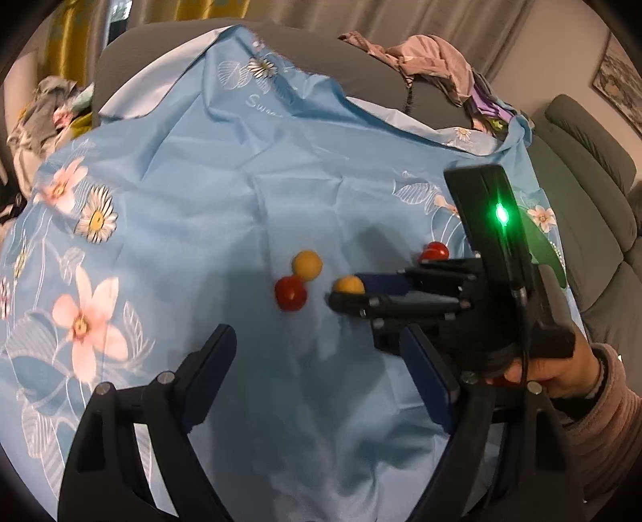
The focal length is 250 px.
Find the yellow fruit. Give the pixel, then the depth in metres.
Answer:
[349,284], 0.202 metres

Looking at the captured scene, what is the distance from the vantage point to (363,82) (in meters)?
0.455

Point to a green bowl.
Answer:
(545, 249)

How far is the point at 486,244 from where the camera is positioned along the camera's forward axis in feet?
0.296

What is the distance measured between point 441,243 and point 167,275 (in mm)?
299

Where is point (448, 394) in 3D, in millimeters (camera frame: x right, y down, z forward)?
(41, 42, 63)

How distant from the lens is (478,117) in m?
0.591

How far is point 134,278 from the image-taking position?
0.504ft

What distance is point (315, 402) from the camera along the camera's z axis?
15.2 centimetres

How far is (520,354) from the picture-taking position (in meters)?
0.088

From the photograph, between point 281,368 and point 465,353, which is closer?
point 465,353

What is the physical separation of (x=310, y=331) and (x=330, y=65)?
0.529 metres

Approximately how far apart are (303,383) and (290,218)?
164 millimetres

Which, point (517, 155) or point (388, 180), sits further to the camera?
point (517, 155)

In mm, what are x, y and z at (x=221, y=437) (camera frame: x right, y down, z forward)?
(-63, 111, 117)

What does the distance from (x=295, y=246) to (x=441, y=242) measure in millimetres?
206

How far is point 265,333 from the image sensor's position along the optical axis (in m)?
0.169

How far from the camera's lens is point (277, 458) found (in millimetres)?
119

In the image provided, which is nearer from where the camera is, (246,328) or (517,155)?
(246,328)
